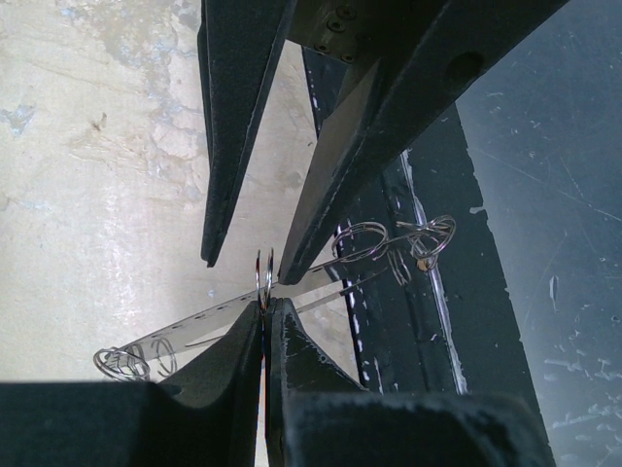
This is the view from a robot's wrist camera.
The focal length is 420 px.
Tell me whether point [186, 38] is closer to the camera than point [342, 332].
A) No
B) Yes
A) No
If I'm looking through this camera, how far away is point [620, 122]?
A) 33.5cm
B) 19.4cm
A) 33.5cm
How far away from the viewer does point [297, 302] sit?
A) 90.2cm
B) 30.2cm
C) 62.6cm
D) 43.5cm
B) 30.2cm
